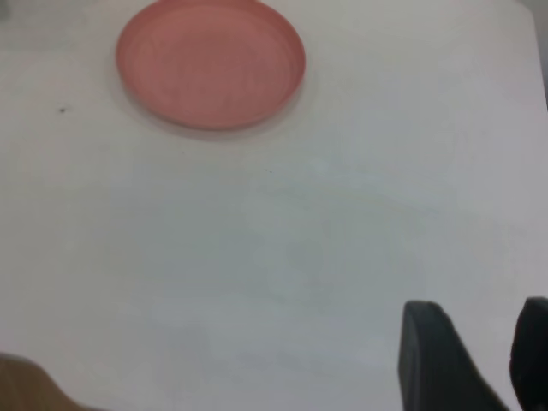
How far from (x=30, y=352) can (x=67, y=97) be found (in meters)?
0.265

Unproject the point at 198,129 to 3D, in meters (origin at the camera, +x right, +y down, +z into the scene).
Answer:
(-0.073, -0.083, 0.535)

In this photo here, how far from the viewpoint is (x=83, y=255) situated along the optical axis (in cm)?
45.5

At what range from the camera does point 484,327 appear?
1.483 feet

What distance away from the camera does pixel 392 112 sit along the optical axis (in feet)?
1.871

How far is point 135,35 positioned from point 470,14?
0.415 meters

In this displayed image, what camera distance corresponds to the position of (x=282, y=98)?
0.560m

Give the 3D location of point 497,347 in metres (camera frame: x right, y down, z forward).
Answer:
(0.193, 0.116, 0.444)

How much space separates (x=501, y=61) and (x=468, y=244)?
10.37 inches

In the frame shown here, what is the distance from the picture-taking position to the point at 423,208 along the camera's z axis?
510mm

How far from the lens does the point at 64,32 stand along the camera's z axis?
589mm

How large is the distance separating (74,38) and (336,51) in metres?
0.297

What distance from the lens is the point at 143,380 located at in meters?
0.406

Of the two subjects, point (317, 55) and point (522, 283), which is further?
point (317, 55)

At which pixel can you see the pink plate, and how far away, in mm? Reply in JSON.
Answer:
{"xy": [211, 62], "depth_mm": 578}

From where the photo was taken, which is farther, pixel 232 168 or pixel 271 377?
pixel 232 168

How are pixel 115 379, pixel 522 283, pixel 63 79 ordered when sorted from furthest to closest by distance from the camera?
pixel 63 79 > pixel 522 283 > pixel 115 379

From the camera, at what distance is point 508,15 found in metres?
0.671
